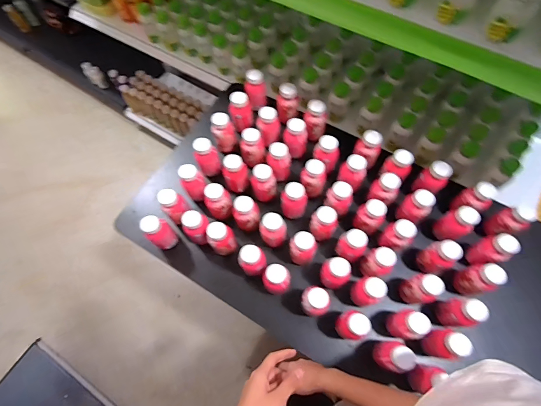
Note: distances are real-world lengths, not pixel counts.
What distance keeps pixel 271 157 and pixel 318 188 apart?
5.66 inches

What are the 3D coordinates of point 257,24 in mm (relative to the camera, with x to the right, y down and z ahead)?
(-45, -621, 1087)

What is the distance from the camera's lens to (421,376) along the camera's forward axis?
62.1 centimetres

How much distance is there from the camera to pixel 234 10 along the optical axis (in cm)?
111.8

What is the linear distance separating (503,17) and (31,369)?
6.032ft

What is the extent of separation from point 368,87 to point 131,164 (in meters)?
1.50

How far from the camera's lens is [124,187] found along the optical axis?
1.87m

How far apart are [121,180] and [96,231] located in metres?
0.33

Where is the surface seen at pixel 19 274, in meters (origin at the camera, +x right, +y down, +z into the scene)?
(-1.342, 0.381, 1.664)

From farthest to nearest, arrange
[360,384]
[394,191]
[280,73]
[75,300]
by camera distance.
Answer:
[75,300], [280,73], [394,191], [360,384]

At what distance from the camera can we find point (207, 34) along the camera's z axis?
3.551 feet

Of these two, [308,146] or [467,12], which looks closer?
[467,12]

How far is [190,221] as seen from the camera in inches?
27.78

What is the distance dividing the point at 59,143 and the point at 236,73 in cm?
142.3

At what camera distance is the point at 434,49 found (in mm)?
622

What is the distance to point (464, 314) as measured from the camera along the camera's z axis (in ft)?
2.09

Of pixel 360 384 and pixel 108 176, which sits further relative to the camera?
pixel 108 176

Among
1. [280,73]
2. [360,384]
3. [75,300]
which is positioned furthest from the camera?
[75,300]

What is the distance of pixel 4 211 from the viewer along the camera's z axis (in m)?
1.73

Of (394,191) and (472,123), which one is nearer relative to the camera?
(394,191)

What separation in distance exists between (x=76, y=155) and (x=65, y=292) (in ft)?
2.59

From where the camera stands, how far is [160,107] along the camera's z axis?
1637mm

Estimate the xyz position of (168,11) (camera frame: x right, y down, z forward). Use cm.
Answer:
(-36.1, -67.6, 109.9)
